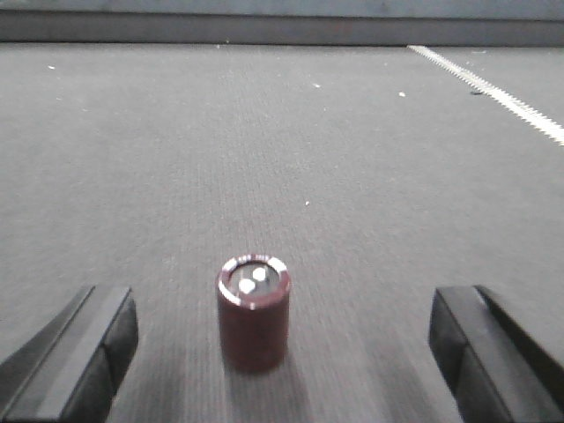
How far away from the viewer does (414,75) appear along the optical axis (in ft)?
1.82

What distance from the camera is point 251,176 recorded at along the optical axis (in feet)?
1.02

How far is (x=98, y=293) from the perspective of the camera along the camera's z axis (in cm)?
10.7

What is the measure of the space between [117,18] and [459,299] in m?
0.59

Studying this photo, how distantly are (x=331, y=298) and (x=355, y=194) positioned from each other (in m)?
0.10

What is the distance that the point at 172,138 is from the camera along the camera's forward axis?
35.2 cm

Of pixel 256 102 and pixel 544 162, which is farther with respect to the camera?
pixel 256 102

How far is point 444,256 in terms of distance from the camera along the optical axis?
25.2 cm

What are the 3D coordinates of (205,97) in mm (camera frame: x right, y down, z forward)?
(-75, -100, 432)

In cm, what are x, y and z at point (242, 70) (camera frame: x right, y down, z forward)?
(-4.5, -14.9, 51.1)

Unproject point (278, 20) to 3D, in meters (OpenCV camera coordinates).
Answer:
(-0.004, -0.249, 0.611)

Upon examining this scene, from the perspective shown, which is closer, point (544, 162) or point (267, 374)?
point (267, 374)

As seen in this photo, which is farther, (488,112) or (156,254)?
(488,112)

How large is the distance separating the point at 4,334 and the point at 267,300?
11.8cm

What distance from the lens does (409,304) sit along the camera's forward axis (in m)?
0.22

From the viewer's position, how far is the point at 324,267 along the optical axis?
0.778 feet

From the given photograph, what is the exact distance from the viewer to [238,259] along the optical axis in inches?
6.74

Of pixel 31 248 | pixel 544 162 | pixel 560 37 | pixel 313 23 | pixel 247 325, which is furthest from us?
pixel 560 37

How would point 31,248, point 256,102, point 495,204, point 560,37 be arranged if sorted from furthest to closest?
point 560,37 → point 256,102 → point 495,204 → point 31,248

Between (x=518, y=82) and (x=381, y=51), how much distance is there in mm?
188

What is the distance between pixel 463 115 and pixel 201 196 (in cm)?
30.1

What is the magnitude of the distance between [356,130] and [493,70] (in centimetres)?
31.4

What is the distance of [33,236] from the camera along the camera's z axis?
0.24m
